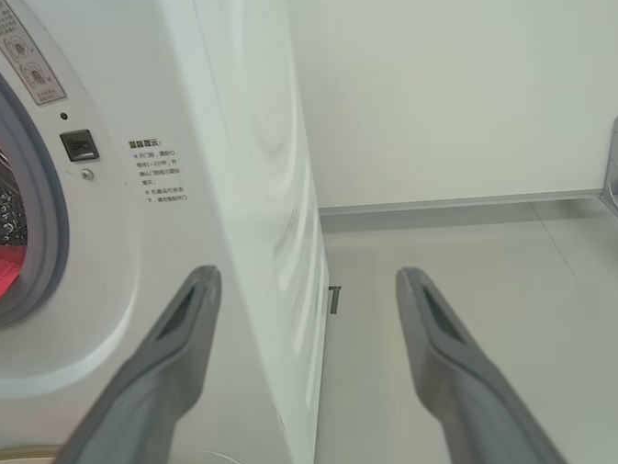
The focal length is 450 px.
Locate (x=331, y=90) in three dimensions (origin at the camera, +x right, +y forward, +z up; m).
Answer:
(0.037, 0.858, 0.262)

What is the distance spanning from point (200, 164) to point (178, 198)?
0.095 feet

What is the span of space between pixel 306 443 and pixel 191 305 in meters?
0.474

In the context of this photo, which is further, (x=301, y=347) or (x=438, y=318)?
(x=301, y=347)

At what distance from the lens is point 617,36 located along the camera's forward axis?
0.784m

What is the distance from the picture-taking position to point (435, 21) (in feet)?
2.602

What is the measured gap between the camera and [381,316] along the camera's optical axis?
31.47 inches

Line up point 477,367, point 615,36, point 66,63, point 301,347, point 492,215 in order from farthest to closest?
point 492,215 → point 615,36 → point 301,347 → point 66,63 → point 477,367

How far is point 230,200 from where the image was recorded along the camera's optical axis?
0.326 metres

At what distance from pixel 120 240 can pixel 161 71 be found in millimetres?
134

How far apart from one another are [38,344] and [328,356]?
0.442 meters

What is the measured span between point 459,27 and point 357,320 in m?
0.527

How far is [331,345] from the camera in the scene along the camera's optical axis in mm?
749

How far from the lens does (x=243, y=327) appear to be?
0.355 meters

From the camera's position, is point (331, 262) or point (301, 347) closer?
point (301, 347)

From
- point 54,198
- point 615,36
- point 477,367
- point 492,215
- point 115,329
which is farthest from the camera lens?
point 492,215

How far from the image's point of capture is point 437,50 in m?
0.813

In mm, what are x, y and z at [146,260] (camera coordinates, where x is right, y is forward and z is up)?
(-123, 327, -20)

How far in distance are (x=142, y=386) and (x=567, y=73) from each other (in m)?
0.934

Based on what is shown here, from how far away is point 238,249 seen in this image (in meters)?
0.333

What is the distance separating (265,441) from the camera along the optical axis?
43.6 centimetres

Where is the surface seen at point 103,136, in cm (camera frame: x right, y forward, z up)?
(-14.0, 30.1, 6.5)

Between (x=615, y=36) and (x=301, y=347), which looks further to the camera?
(x=615, y=36)
